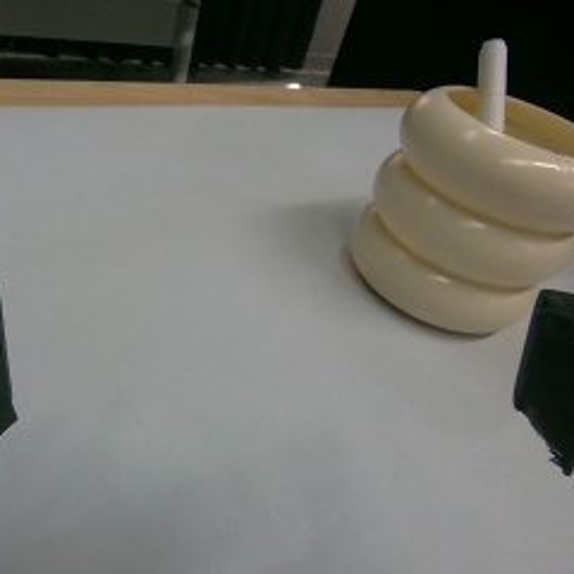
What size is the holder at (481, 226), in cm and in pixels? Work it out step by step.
Real size ~ 13.0 cm
Edges: (382, 295), (556, 117)
Size in the image = sqrt((556 - 382)**2 + (295 - 117)**2) = 249 px
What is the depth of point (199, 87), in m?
0.525
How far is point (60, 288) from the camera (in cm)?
23.3
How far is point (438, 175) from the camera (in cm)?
23.3
